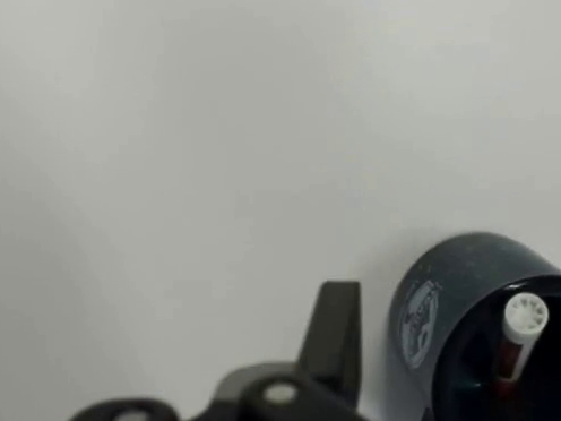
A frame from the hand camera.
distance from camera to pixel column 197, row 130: 0.402 meters
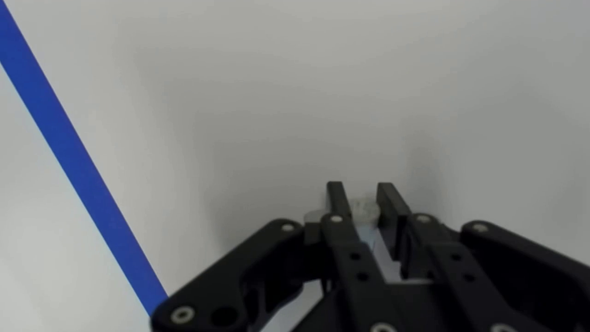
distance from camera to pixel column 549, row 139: 0.171 meters
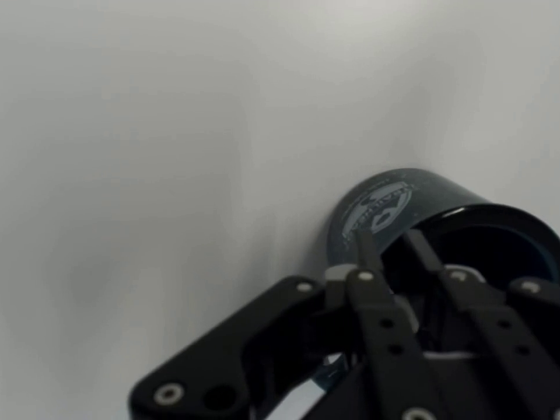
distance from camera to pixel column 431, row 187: 0.198 meters
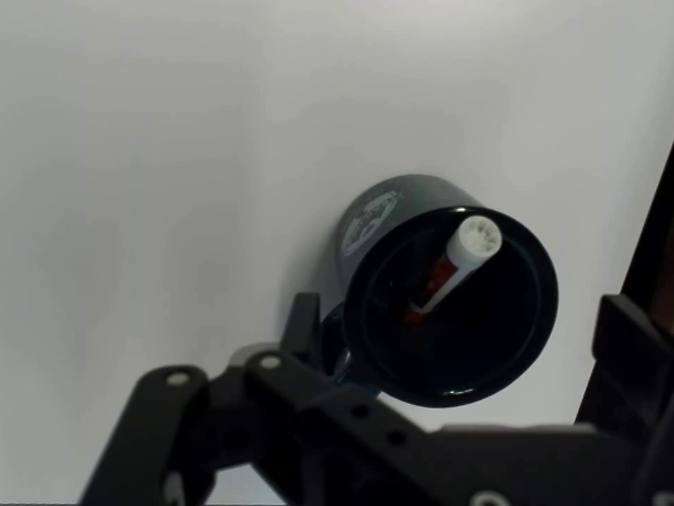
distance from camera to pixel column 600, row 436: 0.093 meters
